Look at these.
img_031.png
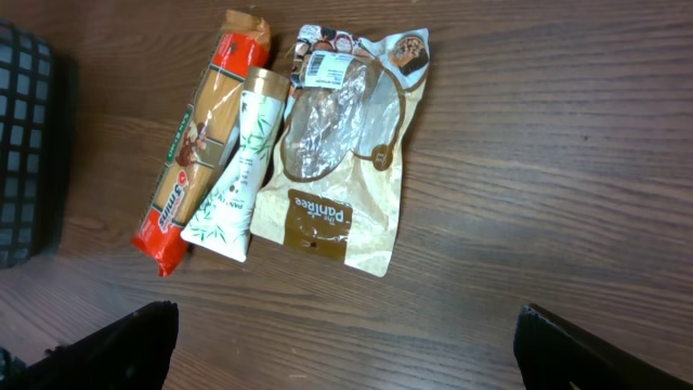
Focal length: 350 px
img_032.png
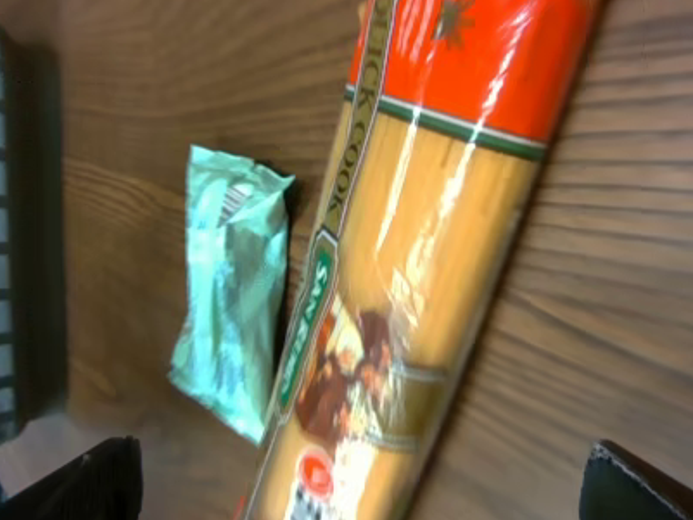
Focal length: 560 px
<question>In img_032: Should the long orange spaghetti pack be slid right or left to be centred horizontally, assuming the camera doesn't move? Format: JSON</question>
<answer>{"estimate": "left"}</answer>
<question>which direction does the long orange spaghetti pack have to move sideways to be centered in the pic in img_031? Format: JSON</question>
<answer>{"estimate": "right"}</answer>
